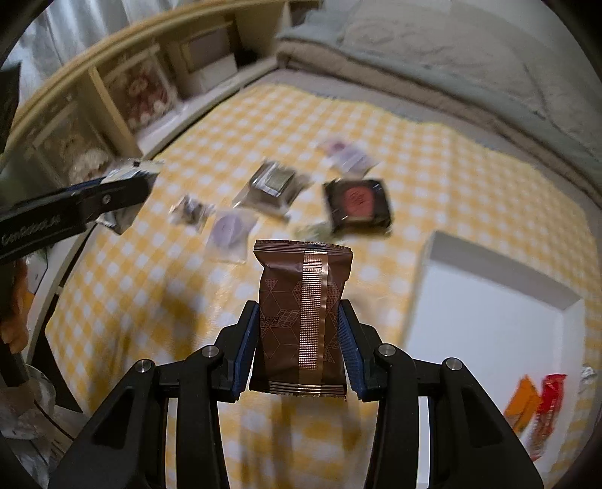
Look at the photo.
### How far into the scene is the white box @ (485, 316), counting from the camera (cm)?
19.1 cm

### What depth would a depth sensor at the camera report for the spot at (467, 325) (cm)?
19.2 cm

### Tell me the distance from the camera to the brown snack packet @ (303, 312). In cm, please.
10.4 cm

